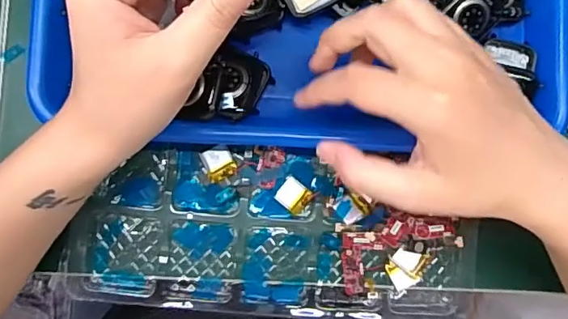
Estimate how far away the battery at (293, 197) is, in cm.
33.6
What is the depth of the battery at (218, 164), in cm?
33.3
